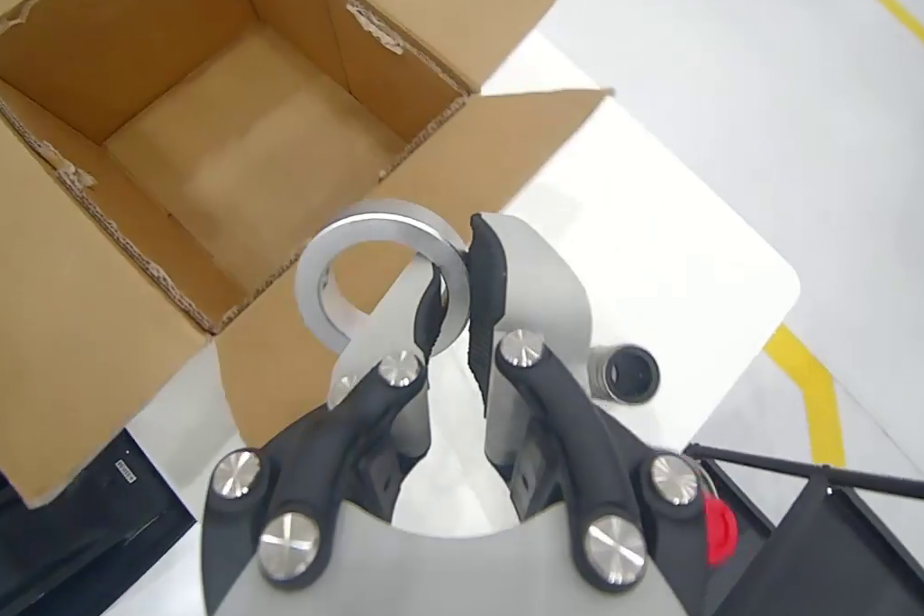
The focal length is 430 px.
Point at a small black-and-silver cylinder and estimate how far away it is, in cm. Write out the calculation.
Location: (625, 370)
Opposite edges: (624, 345), (624, 403)
Apparent size = 403 − 345 = 58 px
True size ≈ 4.7 cm
Distance = focal length × true size ÷ apparent size = 430 × 4.7 ÷ 58 = 34.8 cm
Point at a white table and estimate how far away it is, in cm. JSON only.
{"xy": [701, 241], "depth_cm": 46.2}
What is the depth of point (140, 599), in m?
0.512
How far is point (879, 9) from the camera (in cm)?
147.1
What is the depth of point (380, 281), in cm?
21.7
